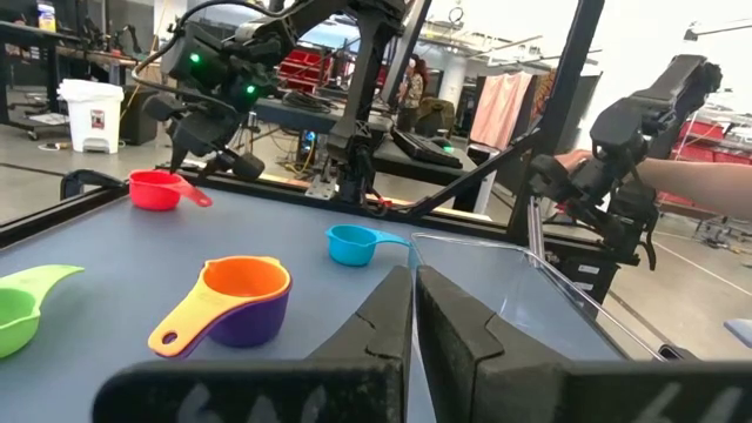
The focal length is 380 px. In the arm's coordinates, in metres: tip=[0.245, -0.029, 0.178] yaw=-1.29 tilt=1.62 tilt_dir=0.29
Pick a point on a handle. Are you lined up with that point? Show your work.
Handle: pixel (205, 304)
Going straight down, the gripper lands: below the picture
Error right in the picture ≈ -0.123 m
Error up in the picture ≈ 0.168 m
Picture right, in the arm's axes = (cos(yaw), sin(yaw)) = (cos(-1.29), sin(-1.29)) = (0.277, -0.961)
Picture up, in the arm's axes = (-sin(yaw), cos(yaw)) = (0.961, 0.277)
Move = error right × picture right + error up × picture up = -0.123 × (0.277, -0.961) + 0.168 × (0.961, 0.277) = (0.127, 0.165) m
Target = tip + move = (0.245, -0.029) + (0.127, 0.165) = (0.372, 0.136) m
Distance to move = √(0.127² + 0.165²) = 0.208 m
Lined up (within 0.02 m)? 0.208 ≥ 0.02, so no
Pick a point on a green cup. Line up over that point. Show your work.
Green cup: pixel (27, 286)
Going straight down, the gripper lands: below the picture
Error right in the picture ≈ -0.279 m
Error up in the picture ≈ 0.187 m
Picture right, in the arm's axes = (cos(yaw), sin(yaw)) = (cos(-1.29), sin(-1.29)) = (0.277, -0.961)
Picture up, in the arm's axes = (-sin(yaw), cos(yaw)) = (0.961, 0.277)
Move = error right × picture right + error up × picture up = -0.279 × (0.277, -0.961) + 0.187 × (0.961, 0.277) = (0.102, 0.320) m
Target = tip + move = (0.245, -0.029) + (0.102, 0.320) = (0.347, 0.291) m
Distance to move = √(0.102² + 0.320²) = 0.336 m
Lined up already (within 0.02 m)? 0.336 ≥ 0.02, so no
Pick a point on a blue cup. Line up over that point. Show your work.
Blue cup: pixel (348, 254)
Going straight down, the gripper lands: below the picture
Error right in the picture ≈ -0.020 m
Error up in the picture ≈ 0.394 m
Picture right, in the arm's axes = (cos(yaw), sin(yaw)) = (cos(-1.29), sin(-1.29)) = (0.277, -0.961)
Picture up, in the arm's axes = (-sin(yaw), cos(yaw)) = (0.961, 0.277)
Move = error right × picture right + error up × picture up = -0.020 × (0.277, -0.961) + 0.394 × (0.961, 0.277) = (0.373, 0.128) m
Target = tip + move = (0.245, -0.029) + (0.373, 0.128) = (0.618, 0.099) m
Distance to move = √(0.373² + 0.128²) = 0.394 m
Lined up already (within 0.02 m)? 0.394 ≥ 0.02, so no
